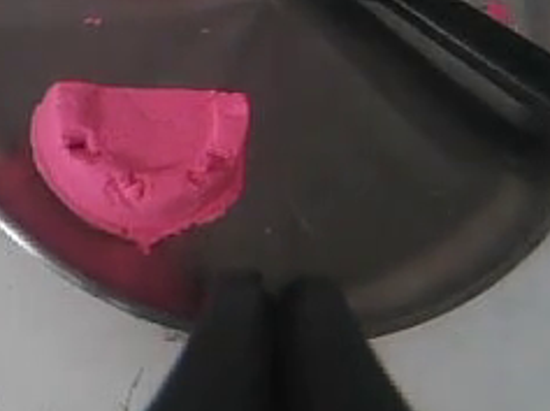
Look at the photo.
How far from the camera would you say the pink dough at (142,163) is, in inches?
14.0 inches

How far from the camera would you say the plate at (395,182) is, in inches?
15.8 inches

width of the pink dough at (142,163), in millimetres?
66 millimetres

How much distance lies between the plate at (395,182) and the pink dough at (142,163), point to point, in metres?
0.096 metres

